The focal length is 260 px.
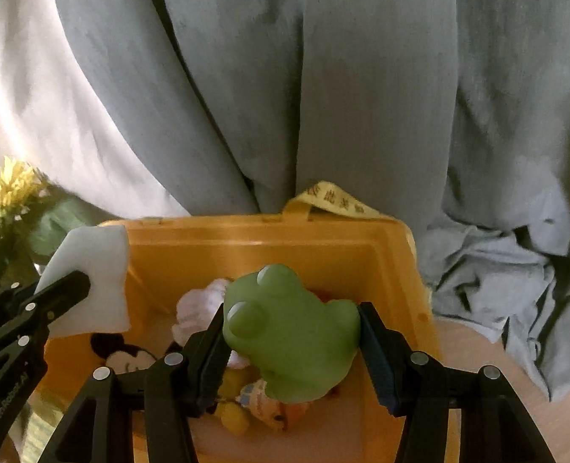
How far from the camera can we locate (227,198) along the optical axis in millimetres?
223

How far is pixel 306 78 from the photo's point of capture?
0.476 ft

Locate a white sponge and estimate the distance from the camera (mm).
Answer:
(93,273), 134 mm

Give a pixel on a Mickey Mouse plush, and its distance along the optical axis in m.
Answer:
[122,356], 0.182 m

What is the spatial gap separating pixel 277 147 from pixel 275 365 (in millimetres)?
157

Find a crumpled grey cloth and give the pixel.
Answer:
(524,286)

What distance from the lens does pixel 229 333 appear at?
0.278 ft

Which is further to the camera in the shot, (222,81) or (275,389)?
(222,81)

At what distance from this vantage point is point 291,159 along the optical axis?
0.665 ft

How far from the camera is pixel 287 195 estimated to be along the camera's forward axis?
0.226 meters

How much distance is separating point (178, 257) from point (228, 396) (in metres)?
0.133

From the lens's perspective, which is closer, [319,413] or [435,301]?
[319,413]

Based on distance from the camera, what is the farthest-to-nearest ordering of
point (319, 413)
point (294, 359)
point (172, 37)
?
point (319, 413) > point (172, 37) > point (294, 359)

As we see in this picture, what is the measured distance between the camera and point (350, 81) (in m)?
0.132

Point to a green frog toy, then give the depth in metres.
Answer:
(291,336), 0.086 metres

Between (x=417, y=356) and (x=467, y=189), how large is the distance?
241 millimetres

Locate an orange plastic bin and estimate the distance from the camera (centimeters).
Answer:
(376, 252), 18.7 centimeters

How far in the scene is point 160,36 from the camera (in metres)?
0.121

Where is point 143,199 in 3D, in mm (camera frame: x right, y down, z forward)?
(-180, -41, 295)

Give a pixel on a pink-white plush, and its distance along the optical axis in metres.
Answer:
[198, 303], 0.209 metres

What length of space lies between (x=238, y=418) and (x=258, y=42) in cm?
28.4

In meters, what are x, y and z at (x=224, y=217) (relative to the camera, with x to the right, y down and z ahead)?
(-0.050, -0.012, 0.212)

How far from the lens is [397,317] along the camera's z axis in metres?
0.140
